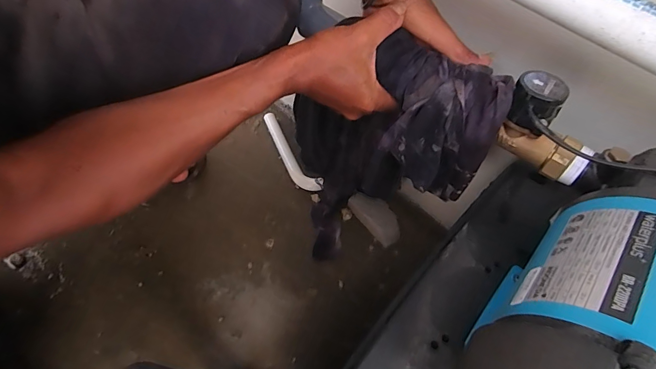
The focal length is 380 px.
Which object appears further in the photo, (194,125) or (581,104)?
(581,104)

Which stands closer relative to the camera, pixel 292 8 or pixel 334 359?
pixel 292 8

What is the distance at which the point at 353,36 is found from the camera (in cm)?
32.9

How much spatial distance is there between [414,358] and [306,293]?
27.0 cm

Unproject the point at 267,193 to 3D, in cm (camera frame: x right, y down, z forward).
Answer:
(-9.8, 1.5, 61.4)

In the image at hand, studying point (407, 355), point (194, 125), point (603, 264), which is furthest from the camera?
point (194, 125)

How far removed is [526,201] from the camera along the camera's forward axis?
1.162 feet

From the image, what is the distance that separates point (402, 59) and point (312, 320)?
1.142 ft

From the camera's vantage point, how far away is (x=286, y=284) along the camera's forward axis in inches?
20.86

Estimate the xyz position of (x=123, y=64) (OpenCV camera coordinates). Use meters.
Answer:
(-0.172, -0.100, 0.315)

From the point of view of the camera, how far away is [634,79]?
0.313 metres

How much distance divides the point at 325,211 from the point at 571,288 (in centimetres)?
40.5

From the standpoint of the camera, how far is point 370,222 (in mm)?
565

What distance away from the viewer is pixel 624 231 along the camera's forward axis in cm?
20.8

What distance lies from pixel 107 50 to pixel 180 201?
1.049 ft

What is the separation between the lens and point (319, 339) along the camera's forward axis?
0.489 m

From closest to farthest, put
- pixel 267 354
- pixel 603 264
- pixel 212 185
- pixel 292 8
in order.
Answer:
pixel 603 264 < pixel 292 8 < pixel 267 354 < pixel 212 185

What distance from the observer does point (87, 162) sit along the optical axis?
0.897ft

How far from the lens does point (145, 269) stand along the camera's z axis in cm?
52.8

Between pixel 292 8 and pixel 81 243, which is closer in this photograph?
pixel 292 8

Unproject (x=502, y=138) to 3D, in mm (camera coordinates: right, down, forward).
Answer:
(146, -39, 314)

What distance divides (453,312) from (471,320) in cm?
1.4

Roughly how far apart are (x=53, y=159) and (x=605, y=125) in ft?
1.485
